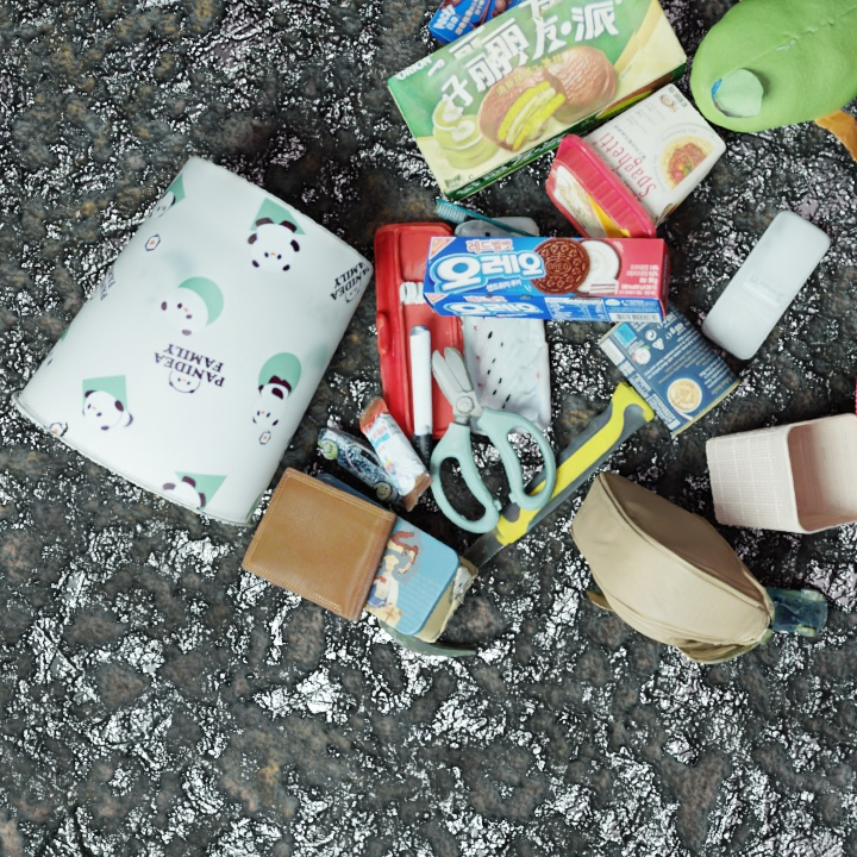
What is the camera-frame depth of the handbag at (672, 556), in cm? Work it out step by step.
Opposite edges: (571, 526), (770, 630)
Physical size across the view ≈ 18.9 cm
Size in pixels = √((770 − 571)² + (630 − 526)²) = 225 px
Focal length ≈ 1090 px
Depth = focal length × physical size / size in pixels = 1090 × 18.9 / 225 = 91.6 cm
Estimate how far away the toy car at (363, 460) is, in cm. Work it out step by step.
Opposite edges: (317, 437), (400, 498)
Physical size across the view ≈ 9.6 cm
Size in pixels = √((400 − 317)² + (498 − 437)²) = 103 px
Depth = focal length × physical size / size in pixels = 1090 × 9.6 / 103 = 101.6 cm
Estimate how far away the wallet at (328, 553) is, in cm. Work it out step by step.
Opposite edges: (262, 516), (377, 569)
Physical size across the view ≈ 11.1 cm
Size in pixels = √((377 − 262)² + (569 − 516)²) = 127 px
Depth = focal length × physical size / size in pixels = 1090 × 11.1 / 127 = 95.3 cm
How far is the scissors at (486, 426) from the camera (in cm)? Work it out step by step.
Opposite edges: (456, 349), (456, 525)
Physical size across the view ≈ 15.9 cm
Size in pixels = 525 − 349 = 176 px
Depth = focal length × physical size / size in pixels = 1090 × 15.9 / 176 = 98.5 cm
